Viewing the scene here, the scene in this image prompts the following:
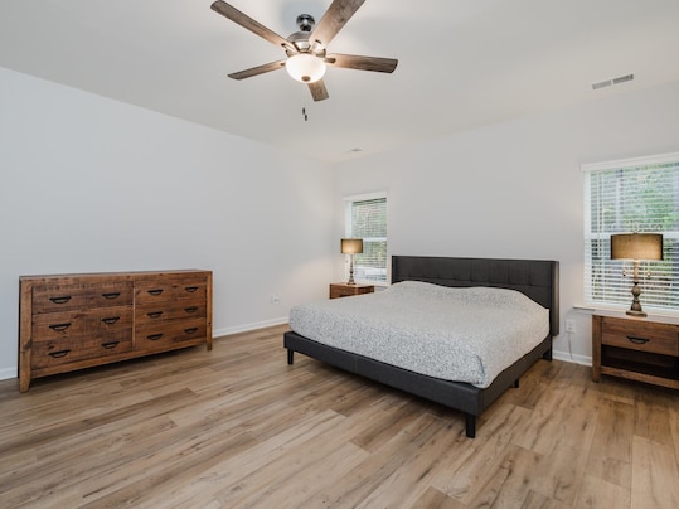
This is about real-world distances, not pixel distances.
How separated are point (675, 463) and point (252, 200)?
4585 millimetres

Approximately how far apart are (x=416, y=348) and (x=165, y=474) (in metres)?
1.63

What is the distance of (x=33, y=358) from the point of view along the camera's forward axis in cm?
267

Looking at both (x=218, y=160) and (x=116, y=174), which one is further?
(x=218, y=160)

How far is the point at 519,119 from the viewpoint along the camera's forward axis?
3705 millimetres

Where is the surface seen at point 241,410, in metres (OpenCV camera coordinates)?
(-0.70, 1.11, 2.39)

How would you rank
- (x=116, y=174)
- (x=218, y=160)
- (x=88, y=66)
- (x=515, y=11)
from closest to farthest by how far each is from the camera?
(x=515, y=11) < (x=88, y=66) < (x=116, y=174) < (x=218, y=160)

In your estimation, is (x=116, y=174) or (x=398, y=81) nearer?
(x=398, y=81)

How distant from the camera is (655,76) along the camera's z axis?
2.77 m

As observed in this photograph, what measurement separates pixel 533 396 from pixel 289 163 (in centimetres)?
422

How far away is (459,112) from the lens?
357 centimetres

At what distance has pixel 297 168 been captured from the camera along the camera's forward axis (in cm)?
521

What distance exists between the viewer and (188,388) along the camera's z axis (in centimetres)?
274

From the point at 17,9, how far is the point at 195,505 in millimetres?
3097

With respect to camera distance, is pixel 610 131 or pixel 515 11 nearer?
pixel 515 11

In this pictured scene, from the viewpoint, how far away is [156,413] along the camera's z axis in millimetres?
2329

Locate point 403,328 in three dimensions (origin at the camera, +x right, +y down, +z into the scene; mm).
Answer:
(480, 547, 2467)

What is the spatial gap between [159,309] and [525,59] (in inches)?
157

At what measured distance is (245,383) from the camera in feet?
9.31

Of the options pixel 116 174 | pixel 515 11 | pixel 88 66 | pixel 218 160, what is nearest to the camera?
pixel 515 11

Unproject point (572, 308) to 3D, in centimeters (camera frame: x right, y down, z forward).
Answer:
(238, 54, 337)

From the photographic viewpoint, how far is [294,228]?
5178mm

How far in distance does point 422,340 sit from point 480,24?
216cm
